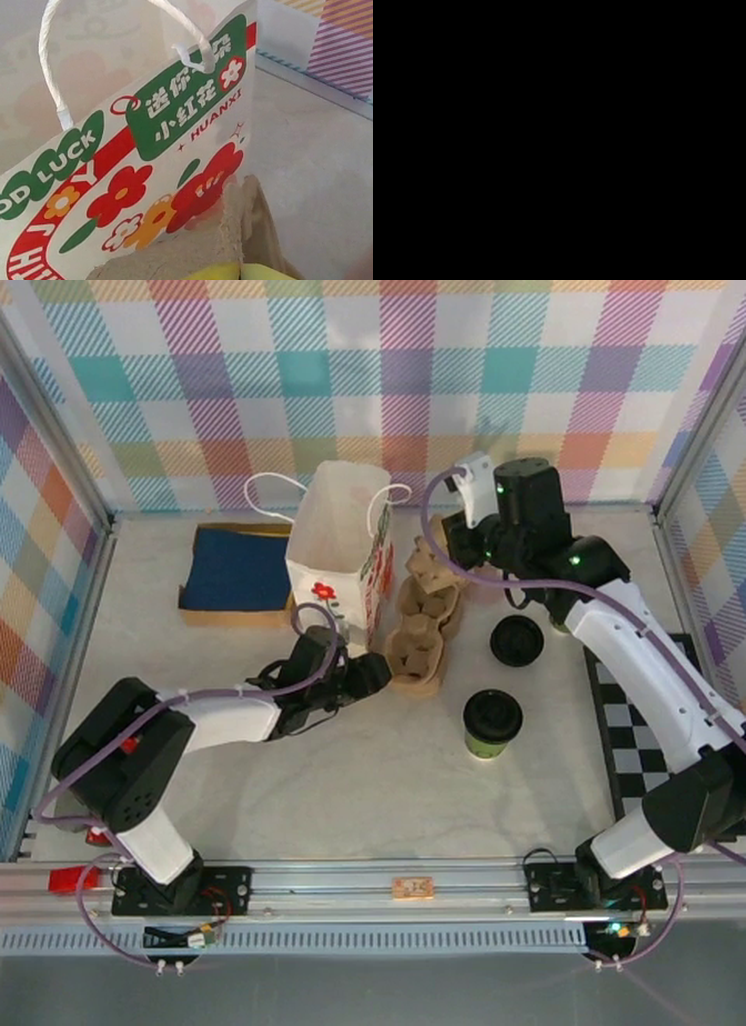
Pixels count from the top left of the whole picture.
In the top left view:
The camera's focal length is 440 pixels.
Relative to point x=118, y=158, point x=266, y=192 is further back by 229 mm.
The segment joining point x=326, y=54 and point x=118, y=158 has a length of 378 mm.
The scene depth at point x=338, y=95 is 544 mm.
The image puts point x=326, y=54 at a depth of 528 mm.
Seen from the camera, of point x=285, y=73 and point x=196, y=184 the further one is point x=285, y=73.
